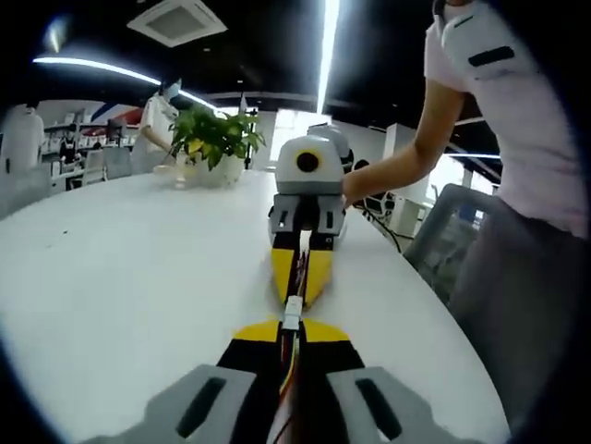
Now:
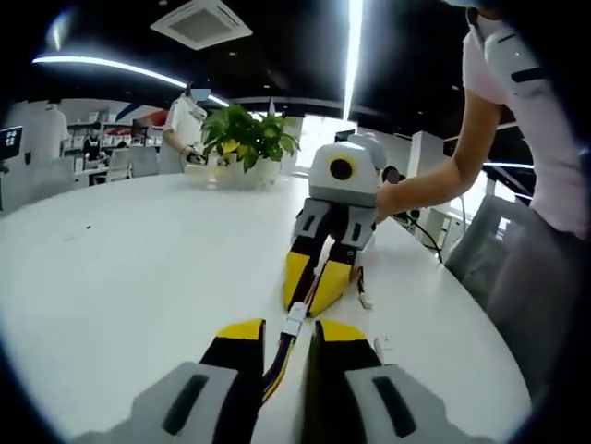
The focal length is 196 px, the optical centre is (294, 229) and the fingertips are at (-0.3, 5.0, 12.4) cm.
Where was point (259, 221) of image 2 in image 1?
[228, 218]
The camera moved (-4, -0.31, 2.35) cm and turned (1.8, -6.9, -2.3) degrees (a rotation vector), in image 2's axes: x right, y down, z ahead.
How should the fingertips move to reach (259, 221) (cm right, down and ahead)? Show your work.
Match in image 1: (228, 218)
Lens distortion: too large to triangulate
Depth by eye ≈ 36.0 cm
Right of the camera ≈ -6.6 cm
Down from the camera ≈ -1.6 cm
Offset = (right, down, depth) - fingertips = (-6.6, -1.6, 36.0) - (-0.3, 5.0, 12.4) = (-6.3, -6.6, 23.6) cm
Would closing now pinch that exact spot? no
